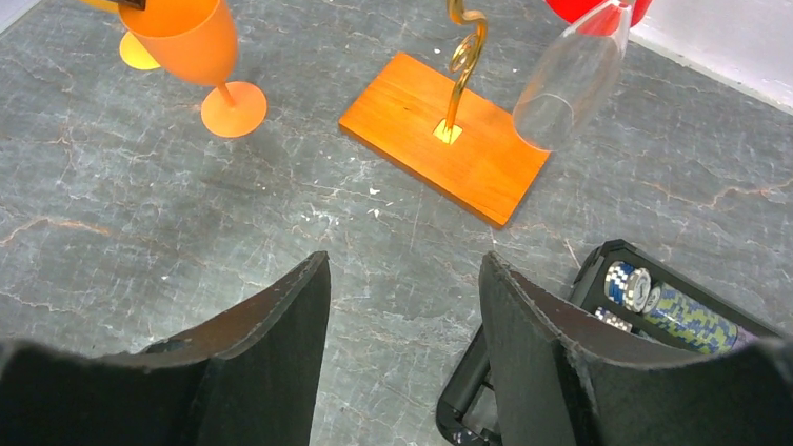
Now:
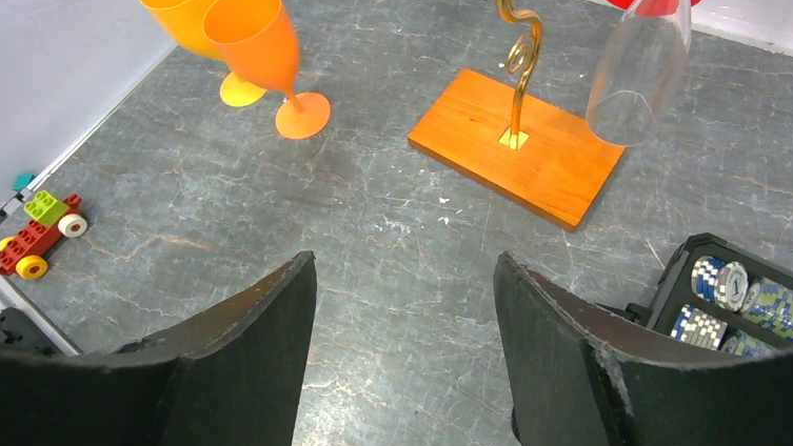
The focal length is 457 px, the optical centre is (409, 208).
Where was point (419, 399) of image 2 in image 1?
[345, 396]
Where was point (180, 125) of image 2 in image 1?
[69, 85]
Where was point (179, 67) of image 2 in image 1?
[65, 13]
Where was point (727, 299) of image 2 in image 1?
[633, 302]
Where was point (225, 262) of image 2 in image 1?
[130, 250]
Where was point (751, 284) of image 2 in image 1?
[652, 288]
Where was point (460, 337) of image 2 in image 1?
[388, 333]
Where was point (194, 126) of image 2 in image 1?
[87, 88]
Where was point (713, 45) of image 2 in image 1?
[634, 53]
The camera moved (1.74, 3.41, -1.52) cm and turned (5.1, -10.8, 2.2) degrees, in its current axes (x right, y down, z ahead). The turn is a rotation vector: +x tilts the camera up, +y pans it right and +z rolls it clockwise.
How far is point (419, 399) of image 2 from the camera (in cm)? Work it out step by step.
Same point in image 1: (345, 396)
Lens distortion: small
Corrected for the turn = (345, 396) rotated by (-5.1, 10.8, -2.2) degrees = (439, 445)
Shift in y = 445 - 399 = 46 px
Pixels from centre = 445 - 208 = 237 px
Depth = (focal length * move down - pixels from centre * move ahead) / shift = (457 * 3.41 - 237 * (-1.52)) / 46 = (1558.37 - (-360.24)) / 46 = 1918.61 / 46 = 41.7 cm
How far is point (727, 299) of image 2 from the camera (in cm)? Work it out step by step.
Same point in image 1: (633, 302)
Lens distortion: small
Corrected for the turn = (633, 302) rotated by (-5.1, 10.8, -2.2) degrees = (765, 348)
Shift in y = 348 - 299 = 49 px
Pixels from centre = 348 - 208 = 140 px
Depth = (focal length * move down - pixels from centre * move ahead) / shift = (457 * 3.41 - 140 * (-1.52)) / 49 = (1558.37 - (-212.8)) / 49 = 1771.17 / 49 = 36.1 cm
